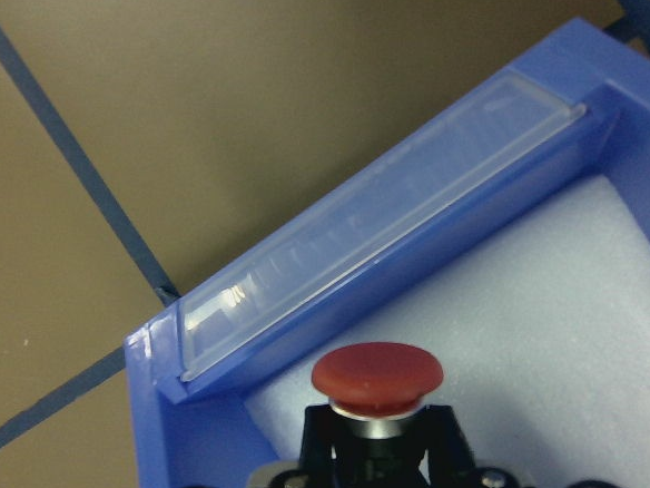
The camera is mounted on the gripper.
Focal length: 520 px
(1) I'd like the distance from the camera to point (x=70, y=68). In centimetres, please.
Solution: Maybe 24.0 cm.
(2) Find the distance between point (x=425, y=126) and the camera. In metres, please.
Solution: I'd estimate 0.181 m.
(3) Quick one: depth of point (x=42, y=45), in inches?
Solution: Roughly 9.5 in.
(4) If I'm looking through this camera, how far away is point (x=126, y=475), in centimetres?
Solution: I'd say 27.1 cm.
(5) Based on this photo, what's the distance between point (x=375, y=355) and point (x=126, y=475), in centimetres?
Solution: About 18.7 cm, straight-line.
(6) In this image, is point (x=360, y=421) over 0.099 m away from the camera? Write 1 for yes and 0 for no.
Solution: 1
